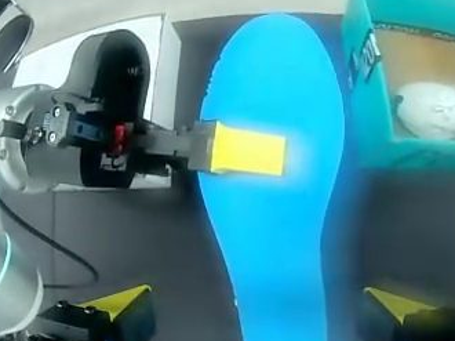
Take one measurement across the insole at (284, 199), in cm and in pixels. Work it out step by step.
Actual span ≈ 7.4 cm
Edges: (204, 196), (329, 201)
Apparent span = √((329 - 204)² + (201 - 196)²) = 125 px
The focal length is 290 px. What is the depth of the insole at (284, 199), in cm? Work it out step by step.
Depth = focal length × actual span / apparent span = 290 × 7.4 / 125 = 17.2 cm
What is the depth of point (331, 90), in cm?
16.6
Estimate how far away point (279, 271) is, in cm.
17.2
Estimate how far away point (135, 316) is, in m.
0.090
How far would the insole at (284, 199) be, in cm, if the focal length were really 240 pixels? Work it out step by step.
Depth = focal length × actual span / apparent span = 240 × 7.4 / 125 = 14.2 cm
